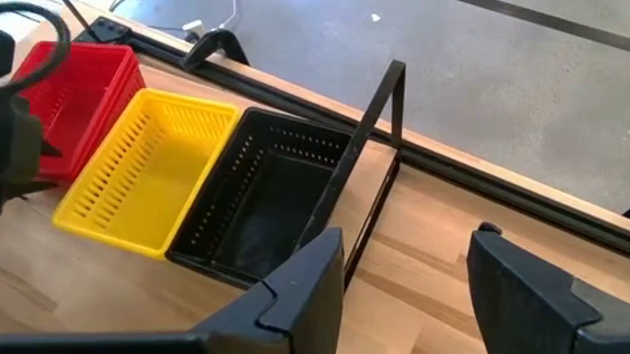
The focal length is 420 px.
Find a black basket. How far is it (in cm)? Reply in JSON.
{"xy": [265, 202], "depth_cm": 42.2}
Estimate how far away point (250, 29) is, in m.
1.93
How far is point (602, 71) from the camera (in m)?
1.69
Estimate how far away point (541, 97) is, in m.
1.65
